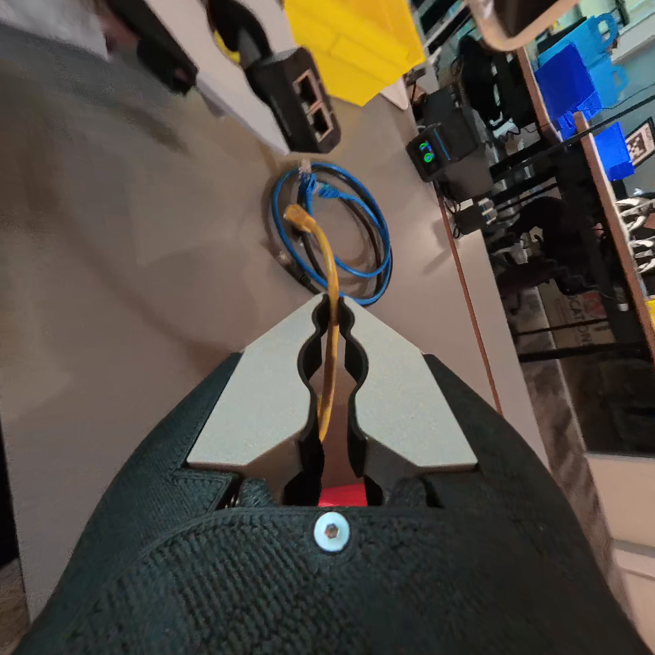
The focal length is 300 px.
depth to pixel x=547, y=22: 401 millimeters.
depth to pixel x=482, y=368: 525 millimeters.
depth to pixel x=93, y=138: 212 millimeters.
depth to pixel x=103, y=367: 189 millimeters.
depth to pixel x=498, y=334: 606 millimeters.
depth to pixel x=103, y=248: 202 millimeters.
